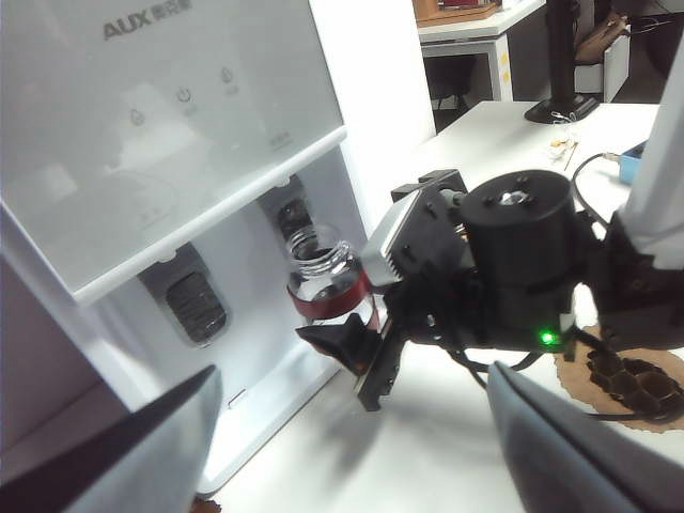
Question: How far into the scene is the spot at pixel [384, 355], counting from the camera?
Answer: Roughly 33.3 centimeters.

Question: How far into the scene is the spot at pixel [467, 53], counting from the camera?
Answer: Roughly 126.5 centimeters.

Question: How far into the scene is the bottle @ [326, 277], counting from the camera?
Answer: Roughly 36.8 centimeters.

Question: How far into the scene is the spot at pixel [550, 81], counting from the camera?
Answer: Roughly 72.6 centimeters.

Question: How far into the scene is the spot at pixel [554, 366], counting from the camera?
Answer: Roughly 41.1 centimeters.

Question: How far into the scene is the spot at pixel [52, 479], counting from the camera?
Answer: Roughly 6.3 centimeters.

